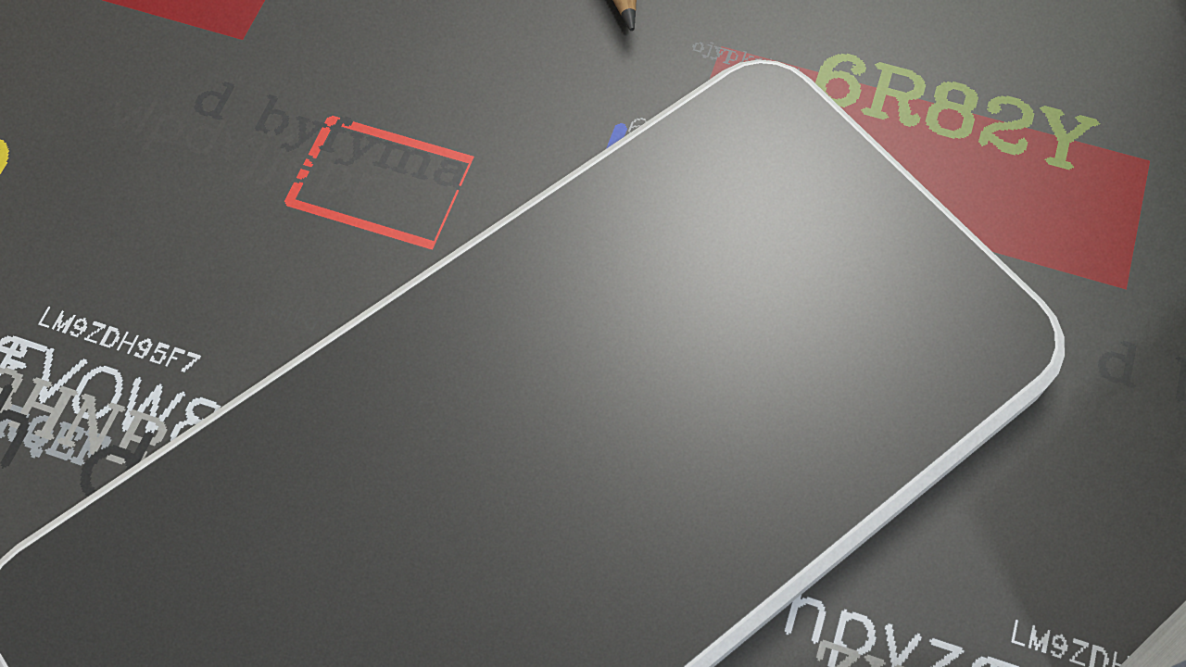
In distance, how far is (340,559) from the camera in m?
0.183

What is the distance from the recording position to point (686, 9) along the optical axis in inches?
9.23

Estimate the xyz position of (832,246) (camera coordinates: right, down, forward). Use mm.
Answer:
(39, -14, 204)

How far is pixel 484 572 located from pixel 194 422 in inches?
2.17

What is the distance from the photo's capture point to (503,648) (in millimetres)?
177

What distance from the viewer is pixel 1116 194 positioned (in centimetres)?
21.7

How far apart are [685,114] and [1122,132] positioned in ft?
0.256

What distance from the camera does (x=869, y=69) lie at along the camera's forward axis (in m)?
0.228

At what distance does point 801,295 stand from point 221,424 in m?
0.092

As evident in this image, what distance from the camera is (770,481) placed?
187 mm

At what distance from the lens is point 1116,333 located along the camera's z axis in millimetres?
206

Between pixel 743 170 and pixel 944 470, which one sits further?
pixel 743 170

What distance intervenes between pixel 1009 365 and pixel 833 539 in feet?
0.132

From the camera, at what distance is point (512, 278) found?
0.202m

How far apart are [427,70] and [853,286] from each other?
0.087 m

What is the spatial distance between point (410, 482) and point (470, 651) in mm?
27

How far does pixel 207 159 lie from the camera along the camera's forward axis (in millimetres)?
221

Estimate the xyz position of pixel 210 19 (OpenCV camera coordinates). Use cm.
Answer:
(-7.1, -5.8, 23.4)

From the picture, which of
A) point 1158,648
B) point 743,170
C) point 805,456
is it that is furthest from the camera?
point 743,170

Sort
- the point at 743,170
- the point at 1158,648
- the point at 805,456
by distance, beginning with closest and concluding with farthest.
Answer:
the point at 1158,648, the point at 805,456, the point at 743,170

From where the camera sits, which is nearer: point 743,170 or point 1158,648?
point 1158,648

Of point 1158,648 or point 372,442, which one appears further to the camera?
point 372,442

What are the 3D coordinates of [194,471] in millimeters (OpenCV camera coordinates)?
(-60, 21, 189)
